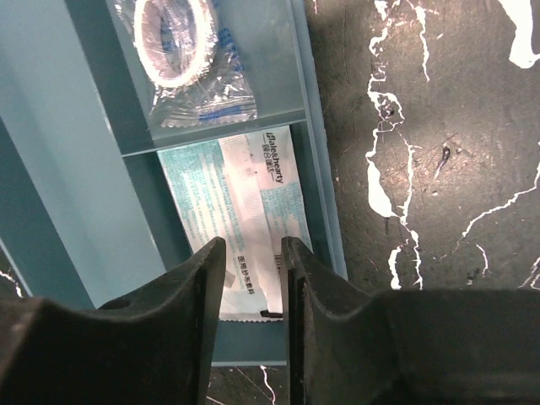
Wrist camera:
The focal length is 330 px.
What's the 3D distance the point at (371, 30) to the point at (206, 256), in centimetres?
10.3 centimetres
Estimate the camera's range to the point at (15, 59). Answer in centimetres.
14.5 centimetres
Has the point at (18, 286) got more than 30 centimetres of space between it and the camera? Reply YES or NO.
NO
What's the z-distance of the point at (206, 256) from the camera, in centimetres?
12.4 centimetres
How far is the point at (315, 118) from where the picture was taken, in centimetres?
10.8 centimetres
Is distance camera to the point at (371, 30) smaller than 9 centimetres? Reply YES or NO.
NO
